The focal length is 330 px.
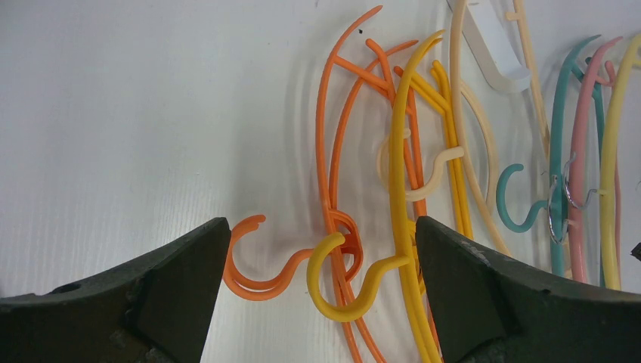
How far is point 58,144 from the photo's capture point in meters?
0.250

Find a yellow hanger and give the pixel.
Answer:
(397,151)

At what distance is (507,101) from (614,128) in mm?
117

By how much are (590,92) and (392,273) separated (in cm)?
28.0

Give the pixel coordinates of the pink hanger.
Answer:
[580, 242]

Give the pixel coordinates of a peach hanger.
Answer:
[423, 189]

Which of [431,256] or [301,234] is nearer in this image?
[431,256]

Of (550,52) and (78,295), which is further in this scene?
(550,52)

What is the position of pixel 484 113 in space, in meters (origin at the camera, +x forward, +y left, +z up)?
(0.316, -0.154, 0.066)

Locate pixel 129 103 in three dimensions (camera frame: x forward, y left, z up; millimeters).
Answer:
(263, 159, 64)

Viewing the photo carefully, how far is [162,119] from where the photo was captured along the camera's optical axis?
26.8 centimetres

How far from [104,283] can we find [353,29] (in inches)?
10.83

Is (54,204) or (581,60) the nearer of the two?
(54,204)

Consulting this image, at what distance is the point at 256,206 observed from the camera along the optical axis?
0.921ft

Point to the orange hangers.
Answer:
(332, 136)

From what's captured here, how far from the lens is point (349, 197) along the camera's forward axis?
0.301m

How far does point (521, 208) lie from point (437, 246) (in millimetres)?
278

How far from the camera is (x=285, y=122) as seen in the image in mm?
291

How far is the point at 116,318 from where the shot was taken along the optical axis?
69 mm

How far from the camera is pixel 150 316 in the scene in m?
0.082

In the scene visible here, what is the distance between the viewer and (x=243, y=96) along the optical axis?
284 mm
